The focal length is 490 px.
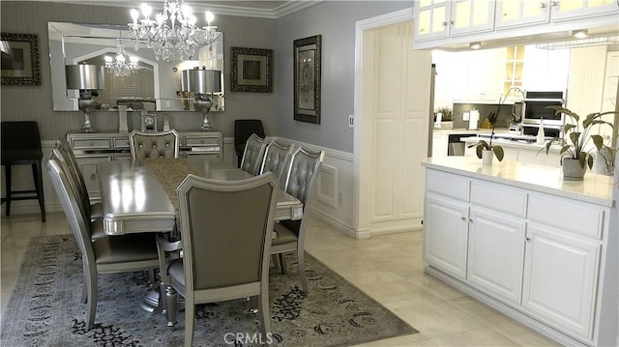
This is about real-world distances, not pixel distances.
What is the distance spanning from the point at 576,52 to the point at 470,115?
6.34 ft

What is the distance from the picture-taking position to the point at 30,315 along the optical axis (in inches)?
119

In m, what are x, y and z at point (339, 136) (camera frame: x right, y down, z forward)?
(0.31, -0.38, 5.03)

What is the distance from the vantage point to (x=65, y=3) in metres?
5.64

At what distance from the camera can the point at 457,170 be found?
336 cm

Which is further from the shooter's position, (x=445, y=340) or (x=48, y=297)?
(x=48, y=297)

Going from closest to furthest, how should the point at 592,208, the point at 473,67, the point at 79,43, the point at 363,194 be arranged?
the point at 592,208, the point at 363,194, the point at 79,43, the point at 473,67

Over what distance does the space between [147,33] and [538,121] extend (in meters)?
4.95

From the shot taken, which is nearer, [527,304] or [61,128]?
[527,304]

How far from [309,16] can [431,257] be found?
315 cm

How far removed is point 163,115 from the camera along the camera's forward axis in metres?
6.19

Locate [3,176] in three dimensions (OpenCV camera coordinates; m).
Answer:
(-3.51, 0.03, 5.59)

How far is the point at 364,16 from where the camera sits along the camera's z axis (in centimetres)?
448

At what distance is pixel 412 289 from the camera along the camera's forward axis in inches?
139

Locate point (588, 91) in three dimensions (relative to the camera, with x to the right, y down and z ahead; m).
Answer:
(3.28, -0.97, 5.74)

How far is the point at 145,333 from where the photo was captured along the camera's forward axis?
110 inches

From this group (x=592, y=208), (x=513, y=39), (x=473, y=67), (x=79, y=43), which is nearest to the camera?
(x=592, y=208)

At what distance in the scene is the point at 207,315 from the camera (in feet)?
9.99

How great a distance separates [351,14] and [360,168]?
1476 millimetres

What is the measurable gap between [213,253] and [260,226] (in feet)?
0.87

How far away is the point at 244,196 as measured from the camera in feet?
7.58

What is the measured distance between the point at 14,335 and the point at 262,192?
1.71 meters

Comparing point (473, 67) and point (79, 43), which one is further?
point (473, 67)
